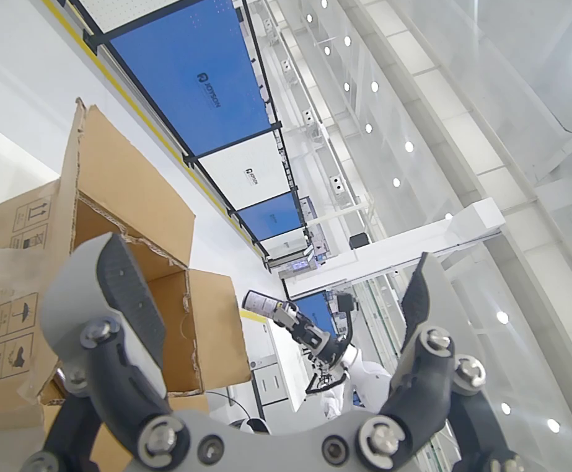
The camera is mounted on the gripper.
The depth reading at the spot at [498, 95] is 4.16m.
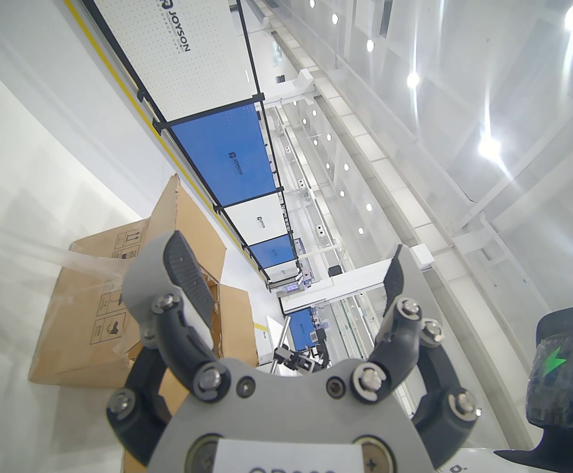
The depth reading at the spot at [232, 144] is 2.55m.
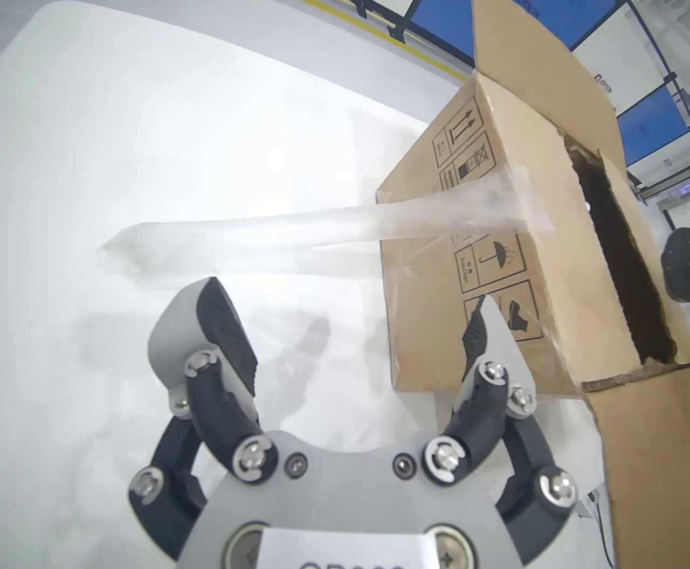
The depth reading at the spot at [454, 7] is 1.68m.
